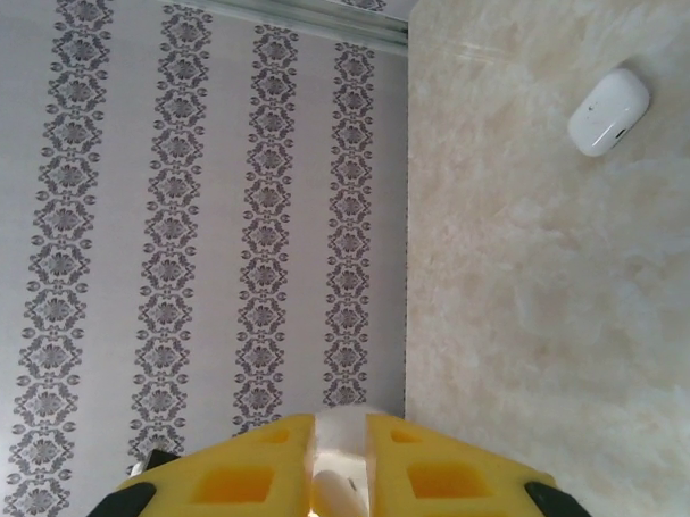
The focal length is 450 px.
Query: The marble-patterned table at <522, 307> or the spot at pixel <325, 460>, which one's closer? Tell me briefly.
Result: The spot at pixel <325, 460>, by the look of it.
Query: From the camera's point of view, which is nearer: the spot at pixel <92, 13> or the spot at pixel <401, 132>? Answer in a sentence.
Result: That's the spot at pixel <92, 13>.
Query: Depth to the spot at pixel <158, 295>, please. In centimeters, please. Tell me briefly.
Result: Looks like 61.8 cm.
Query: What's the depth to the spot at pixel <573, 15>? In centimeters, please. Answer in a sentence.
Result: That's 39.2 cm.
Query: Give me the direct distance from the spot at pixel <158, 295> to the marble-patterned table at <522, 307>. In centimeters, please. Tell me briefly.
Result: Roughly 47.0 cm in a straight line.
